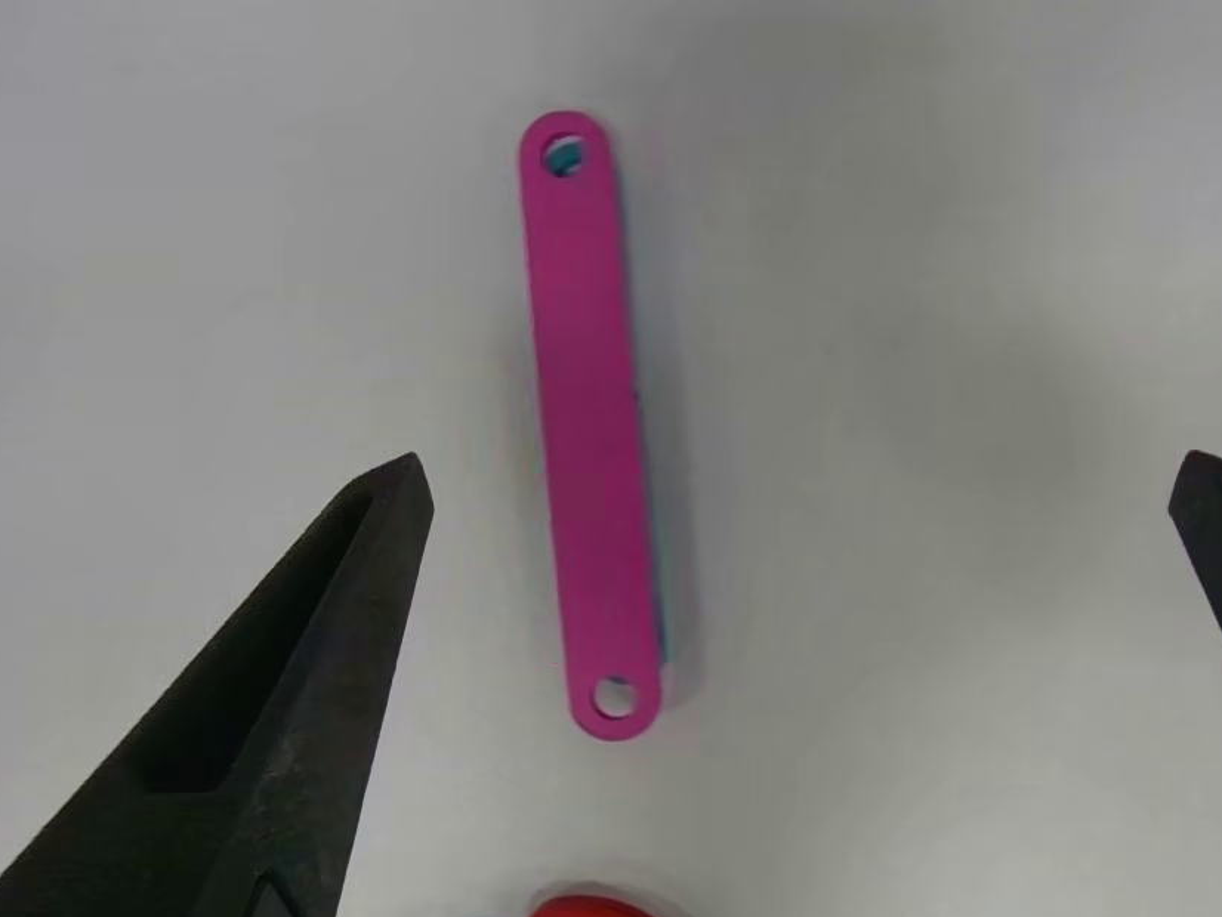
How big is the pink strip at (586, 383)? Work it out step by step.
Actual span ≈ 13.1 cm
Edge pixels: (561, 113), (621, 738)
Span in the image = √((621 − 561)² + (738 − 113)²) = 628 px
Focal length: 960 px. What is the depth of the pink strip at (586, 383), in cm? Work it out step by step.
Depth = focal length × actual span / span in the image = 960 × 13.1 / 628 = 20.0 cm
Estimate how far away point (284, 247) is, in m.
0.221
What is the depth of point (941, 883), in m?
0.213
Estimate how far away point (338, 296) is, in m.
0.220
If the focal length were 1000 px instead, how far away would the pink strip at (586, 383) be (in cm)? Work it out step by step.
Depth = focal length × actual span / span in the image = 1000 × 13.1 / 628 = 20.9 cm
